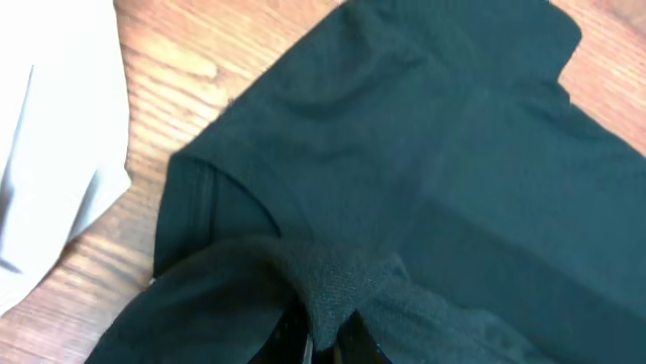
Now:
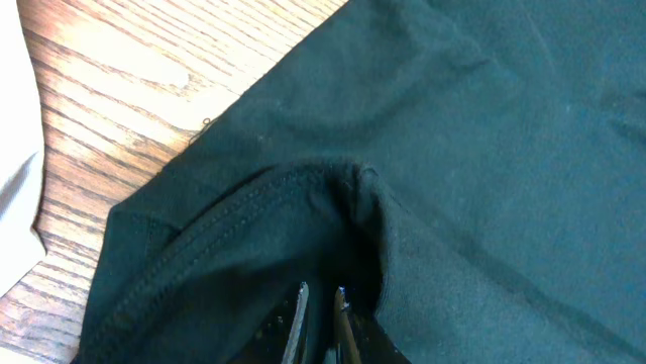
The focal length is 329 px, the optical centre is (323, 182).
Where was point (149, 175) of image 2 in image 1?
[193, 134]
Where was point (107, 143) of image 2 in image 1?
[166, 114]
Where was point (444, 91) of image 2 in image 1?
[393, 79]
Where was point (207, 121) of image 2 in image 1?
[231, 99]
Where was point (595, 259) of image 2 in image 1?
[507, 200]
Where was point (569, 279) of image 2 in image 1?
[488, 214]
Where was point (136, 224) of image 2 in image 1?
[187, 165]
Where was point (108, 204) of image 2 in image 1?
[167, 154]
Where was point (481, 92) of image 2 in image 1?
[420, 80]
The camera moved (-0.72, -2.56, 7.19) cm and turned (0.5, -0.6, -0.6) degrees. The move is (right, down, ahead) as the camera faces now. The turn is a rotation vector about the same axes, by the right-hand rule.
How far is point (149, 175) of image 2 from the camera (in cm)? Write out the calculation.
Match in image 1: (193, 134)
Lens distortion: small
With the camera's turn undone = (193, 134) rotated by (-0.5, 0.6, 0.6) degrees = (198, 136)
Shift in x = 198 - 149 = 49 px
Pixels from centre = 198 - 323 = -125 px
Depth = (focal length · move right - pixels from centre · move ahead) / shift = (329 · (-0.72) - (-125) · 7.19) / 49 = (-236.88 - (-898.75)) / 49 = 661.87 / 49 = 13.5 cm
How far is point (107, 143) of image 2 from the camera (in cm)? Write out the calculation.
Match in image 1: (166, 114)
Lens distortion: small
With the camera's turn undone = (166, 114) rotated by (-0.5, 0.6, 0.6) degrees = (171, 116)
Shift in x = 171 - 107 = 64 px
Pixels from centre = 171 - 323 = -152 px
Depth = (focal length · move right - pixels from centre · move ahead) / shift = (329 · (-0.72) - (-152) · 7.19) / 64 = (-236.88 - (-1092.88)) / 64 = 856 / 64 = 13.4 cm
